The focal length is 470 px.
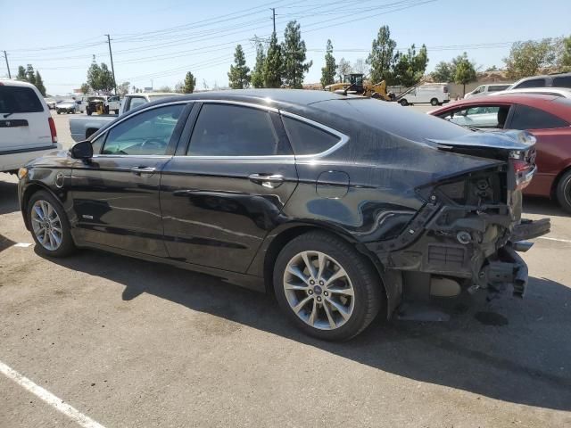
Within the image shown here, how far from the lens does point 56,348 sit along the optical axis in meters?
3.28

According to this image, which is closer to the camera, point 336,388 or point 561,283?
point 336,388

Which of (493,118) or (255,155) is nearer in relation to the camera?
(255,155)

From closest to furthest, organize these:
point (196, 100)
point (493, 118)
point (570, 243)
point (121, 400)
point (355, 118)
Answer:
point (121, 400) < point (355, 118) < point (196, 100) < point (570, 243) < point (493, 118)

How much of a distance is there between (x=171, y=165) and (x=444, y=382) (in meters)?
2.52

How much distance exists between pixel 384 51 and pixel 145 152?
6218cm

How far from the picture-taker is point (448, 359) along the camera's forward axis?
3.02m

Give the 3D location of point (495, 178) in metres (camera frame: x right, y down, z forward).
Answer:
(1.27, -0.21, 2.84)

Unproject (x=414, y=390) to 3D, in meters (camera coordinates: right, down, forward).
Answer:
(0.75, 1.03, 2.72)

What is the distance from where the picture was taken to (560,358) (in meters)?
2.99

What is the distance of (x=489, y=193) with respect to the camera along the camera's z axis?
9.33 feet

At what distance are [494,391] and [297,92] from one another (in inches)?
102

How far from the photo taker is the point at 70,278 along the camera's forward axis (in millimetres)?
4488

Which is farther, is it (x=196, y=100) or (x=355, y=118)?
(x=196, y=100)

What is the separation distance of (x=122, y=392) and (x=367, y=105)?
267 centimetres

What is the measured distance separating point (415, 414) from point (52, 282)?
3474 mm

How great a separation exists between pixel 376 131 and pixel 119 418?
90.0 inches

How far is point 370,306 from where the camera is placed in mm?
3006

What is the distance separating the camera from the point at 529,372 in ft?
9.37

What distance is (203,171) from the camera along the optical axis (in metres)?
3.58

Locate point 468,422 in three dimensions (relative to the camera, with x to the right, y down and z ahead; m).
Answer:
(0.96, 1.09, 2.46)

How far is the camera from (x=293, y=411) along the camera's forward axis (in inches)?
102

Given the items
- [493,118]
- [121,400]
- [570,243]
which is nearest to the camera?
[121,400]
